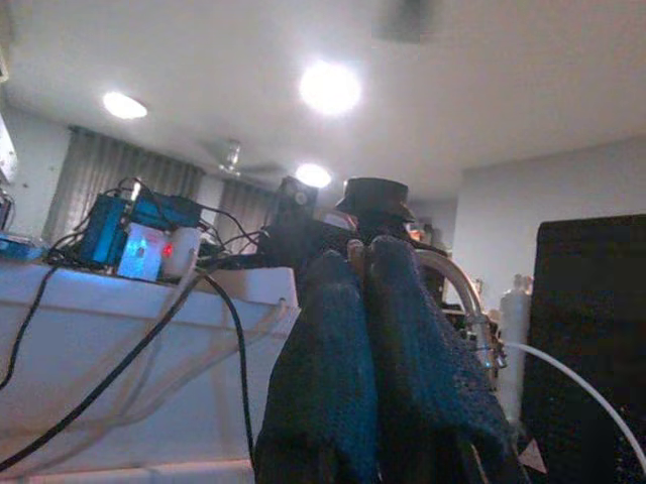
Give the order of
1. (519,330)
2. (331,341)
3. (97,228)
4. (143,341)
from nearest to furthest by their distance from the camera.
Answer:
(331,341) → (143,341) → (97,228) → (519,330)

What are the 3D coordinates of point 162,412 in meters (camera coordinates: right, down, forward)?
(-0.177, 0.179, 0.443)

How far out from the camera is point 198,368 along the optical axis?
465mm

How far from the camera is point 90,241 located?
1.485ft

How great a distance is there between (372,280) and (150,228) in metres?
0.454

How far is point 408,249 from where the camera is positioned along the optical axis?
0.091 m

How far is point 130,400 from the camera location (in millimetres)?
423

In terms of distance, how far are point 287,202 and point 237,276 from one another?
1.003 ft

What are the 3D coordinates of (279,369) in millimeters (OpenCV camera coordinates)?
(-7, 19, 66)

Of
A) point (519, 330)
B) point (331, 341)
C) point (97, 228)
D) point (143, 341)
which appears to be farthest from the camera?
point (519, 330)

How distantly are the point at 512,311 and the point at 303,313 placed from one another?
0.677m

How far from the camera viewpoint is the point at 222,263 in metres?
0.506

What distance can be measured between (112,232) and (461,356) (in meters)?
0.482

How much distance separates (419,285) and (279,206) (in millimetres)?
705

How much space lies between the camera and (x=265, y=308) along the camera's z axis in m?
0.481

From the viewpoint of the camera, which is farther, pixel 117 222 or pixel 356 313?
pixel 117 222

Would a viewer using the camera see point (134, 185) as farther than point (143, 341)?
Yes

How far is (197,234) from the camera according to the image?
47.1cm

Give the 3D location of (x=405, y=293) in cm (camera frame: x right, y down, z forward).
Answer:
(1.5, 0.8, 7.5)

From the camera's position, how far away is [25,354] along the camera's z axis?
0.365 m

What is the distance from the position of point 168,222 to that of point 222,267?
84 millimetres

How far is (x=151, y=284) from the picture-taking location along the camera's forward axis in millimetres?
423
